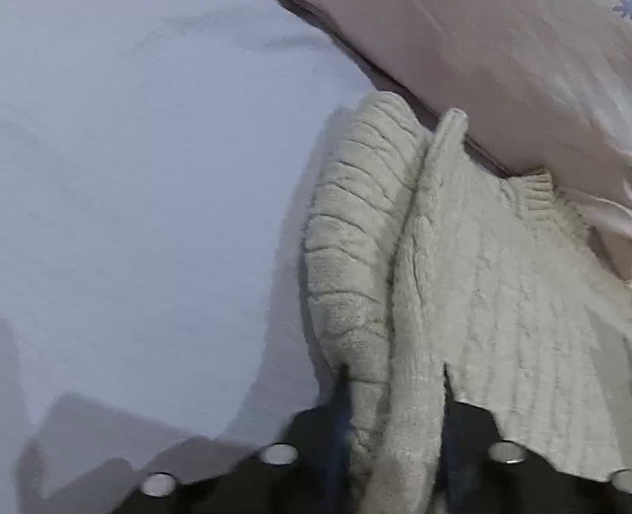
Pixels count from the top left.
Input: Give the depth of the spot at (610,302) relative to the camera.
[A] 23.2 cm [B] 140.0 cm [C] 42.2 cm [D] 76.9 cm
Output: A
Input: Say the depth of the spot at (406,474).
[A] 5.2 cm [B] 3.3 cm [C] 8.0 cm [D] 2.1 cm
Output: C
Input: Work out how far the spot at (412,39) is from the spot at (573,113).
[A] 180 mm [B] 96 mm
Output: B
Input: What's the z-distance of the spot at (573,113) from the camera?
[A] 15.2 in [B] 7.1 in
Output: B
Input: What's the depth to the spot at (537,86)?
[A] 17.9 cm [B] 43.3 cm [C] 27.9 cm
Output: A
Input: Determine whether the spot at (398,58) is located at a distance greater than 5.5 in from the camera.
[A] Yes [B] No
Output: A
